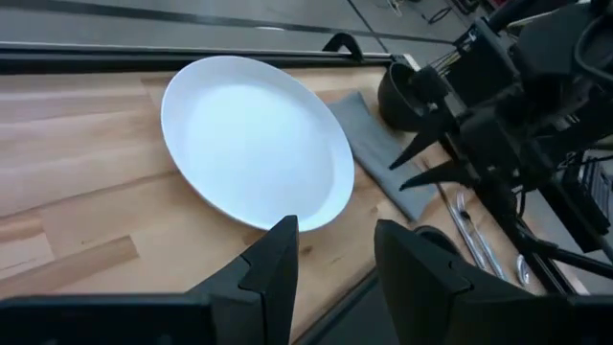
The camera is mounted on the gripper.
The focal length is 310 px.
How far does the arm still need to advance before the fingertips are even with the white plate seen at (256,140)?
About 12.2 in along the axis.
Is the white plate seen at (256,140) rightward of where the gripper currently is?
no
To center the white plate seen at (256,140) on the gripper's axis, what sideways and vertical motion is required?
Shift 3.2 in to the left and 1.6 in down.
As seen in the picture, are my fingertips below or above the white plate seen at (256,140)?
The fingertips appear below the white plate seen at (256,140) in the picture.
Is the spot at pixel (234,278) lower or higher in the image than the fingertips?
In the image, the spot at pixel (234,278) appears lower than the fingertips.
